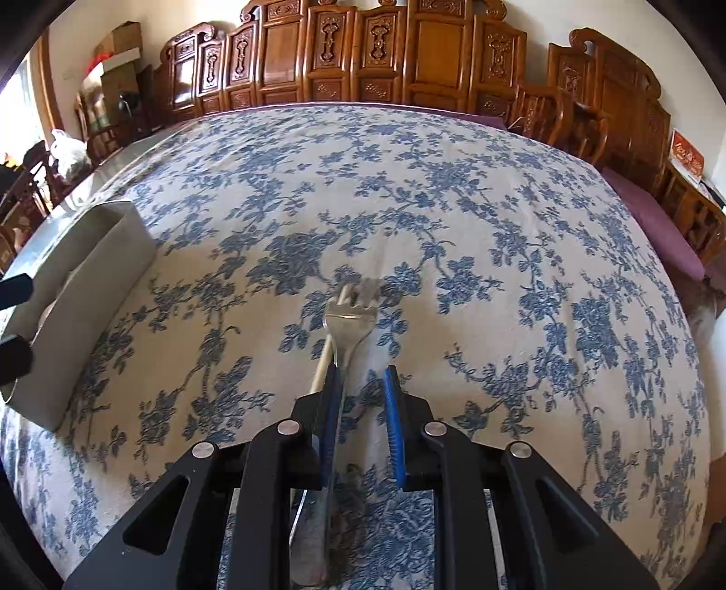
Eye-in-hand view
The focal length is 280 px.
Estimate how far from the lens the fork seen at x=349, y=317 is. Answer in inches.
6.0 inches
Looking at this photo, what's the depth of the point at x=242, y=289? Answer in inches.
6.9 inches
Depth comparison between the point at x=576, y=391 and the point at x=564, y=175: which is farther?
The point at x=564, y=175
For the point at x=380, y=166 and the point at x=564, y=428, which is farther from the camera?
The point at x=380, y=166
